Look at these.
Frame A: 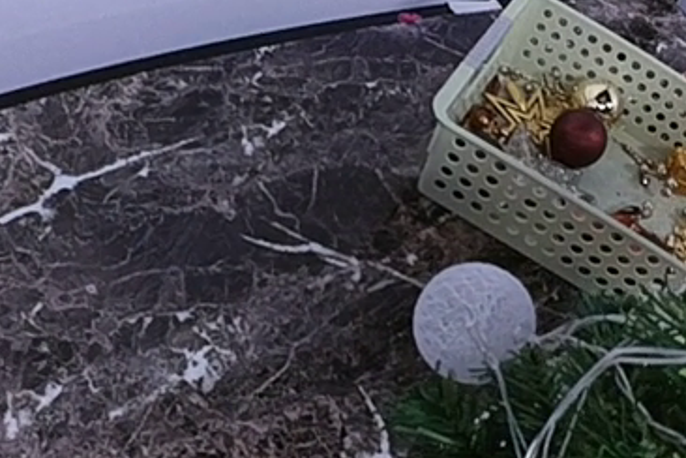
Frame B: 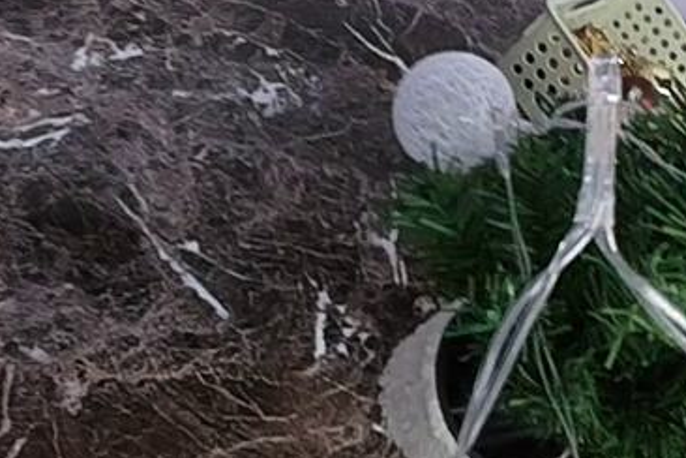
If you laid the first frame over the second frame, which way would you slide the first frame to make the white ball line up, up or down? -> Up
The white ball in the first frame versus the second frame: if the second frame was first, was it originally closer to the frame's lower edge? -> No
